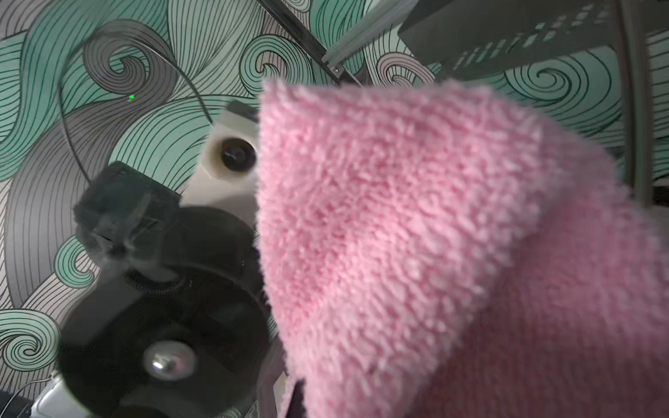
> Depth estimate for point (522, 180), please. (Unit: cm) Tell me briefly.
Approximately 4.8 centimeters.
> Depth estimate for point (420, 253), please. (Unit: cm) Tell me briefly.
Approximately 5.1 centimeters.
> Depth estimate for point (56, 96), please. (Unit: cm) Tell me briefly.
Approximately 55.6 centimeters.
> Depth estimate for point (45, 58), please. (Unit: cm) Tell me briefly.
Approximately 53.9 centimeters.
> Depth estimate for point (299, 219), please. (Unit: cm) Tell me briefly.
Approximately 5.5 centimeters.
